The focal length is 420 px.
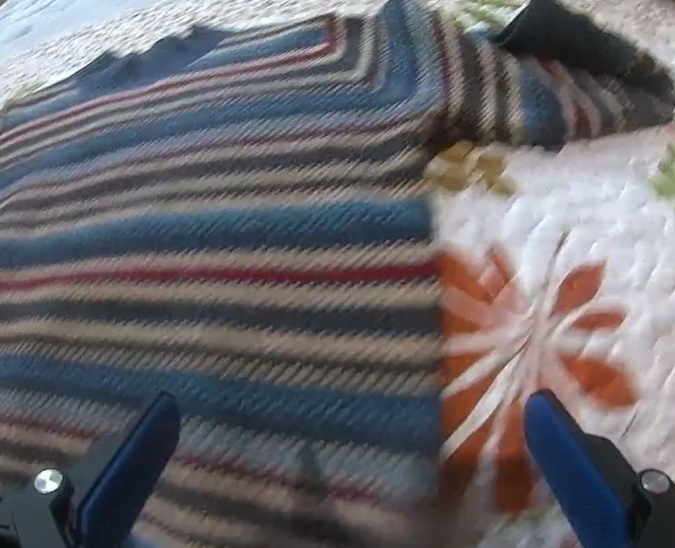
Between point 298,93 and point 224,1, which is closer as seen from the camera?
point 298,93

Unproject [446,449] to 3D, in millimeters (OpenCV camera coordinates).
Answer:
(52, 85, 185)

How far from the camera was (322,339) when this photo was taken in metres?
0.21

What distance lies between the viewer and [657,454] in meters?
0.17

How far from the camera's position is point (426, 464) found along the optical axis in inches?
7.12

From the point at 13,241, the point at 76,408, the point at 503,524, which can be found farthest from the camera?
the point at 13,241

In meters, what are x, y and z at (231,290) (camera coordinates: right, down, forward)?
(-0.058, 0.009, 0.227)

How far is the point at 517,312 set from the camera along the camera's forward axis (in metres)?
0.21

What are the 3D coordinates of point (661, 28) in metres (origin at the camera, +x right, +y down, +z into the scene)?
(0.381, -0.300, 0.324)

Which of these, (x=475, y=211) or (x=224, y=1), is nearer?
(x=475, y=211)

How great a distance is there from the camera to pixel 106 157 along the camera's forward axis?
0.961ft

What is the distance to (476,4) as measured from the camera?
13.99 inches

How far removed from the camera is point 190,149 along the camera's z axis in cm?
27.5

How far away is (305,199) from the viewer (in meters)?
0.25

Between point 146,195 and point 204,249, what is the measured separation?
2.72 inches

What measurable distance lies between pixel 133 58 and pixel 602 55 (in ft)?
1.51

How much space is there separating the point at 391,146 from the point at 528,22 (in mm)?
186

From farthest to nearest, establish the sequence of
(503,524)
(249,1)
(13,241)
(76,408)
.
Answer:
(249,1), (13,241), (76,408), (503,524)

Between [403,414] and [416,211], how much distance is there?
4.43 inches

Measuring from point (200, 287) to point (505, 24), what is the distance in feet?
1.18

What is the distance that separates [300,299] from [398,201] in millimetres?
79

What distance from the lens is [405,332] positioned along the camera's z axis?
8.23 inches

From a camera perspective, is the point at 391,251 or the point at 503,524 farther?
the point at 391,251
